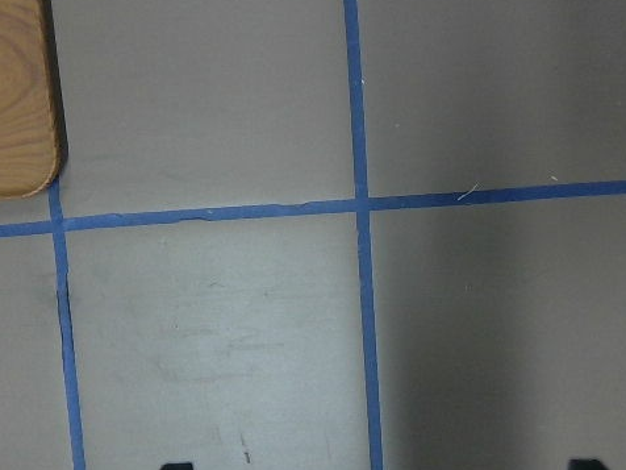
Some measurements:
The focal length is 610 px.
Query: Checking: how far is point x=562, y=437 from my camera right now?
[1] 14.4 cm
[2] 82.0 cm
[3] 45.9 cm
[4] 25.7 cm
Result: 3
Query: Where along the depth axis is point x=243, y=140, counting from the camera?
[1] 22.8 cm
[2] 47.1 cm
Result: 2
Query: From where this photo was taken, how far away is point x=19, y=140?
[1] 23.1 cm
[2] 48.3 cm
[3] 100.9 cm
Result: 2
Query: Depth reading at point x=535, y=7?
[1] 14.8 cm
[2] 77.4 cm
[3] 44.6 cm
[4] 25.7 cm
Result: 3
